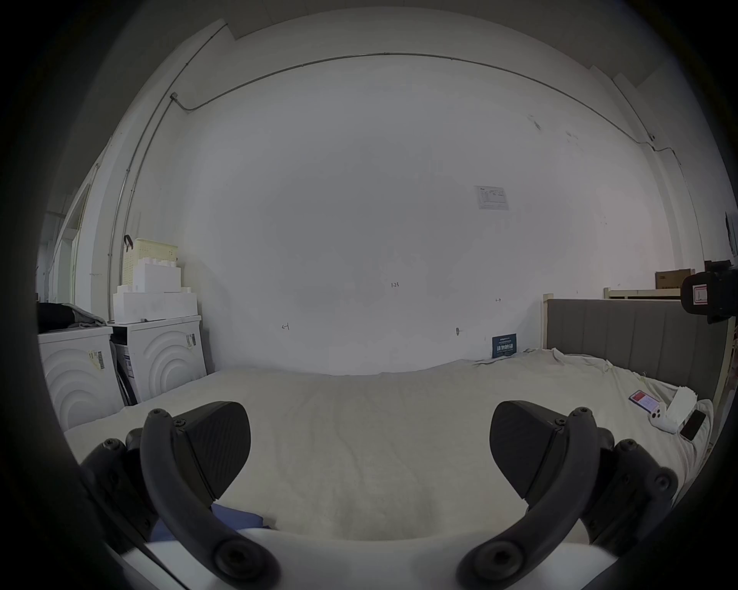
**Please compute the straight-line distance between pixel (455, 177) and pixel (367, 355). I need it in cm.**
118.5 cm

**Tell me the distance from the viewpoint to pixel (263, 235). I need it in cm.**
121.1 cm

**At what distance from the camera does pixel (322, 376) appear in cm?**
106.7 cm

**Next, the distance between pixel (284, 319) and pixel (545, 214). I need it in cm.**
183.6 cm

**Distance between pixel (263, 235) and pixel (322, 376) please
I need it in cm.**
90.6 cm

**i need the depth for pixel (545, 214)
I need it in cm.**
110.5 cm

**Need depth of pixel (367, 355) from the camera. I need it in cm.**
116.4 cm

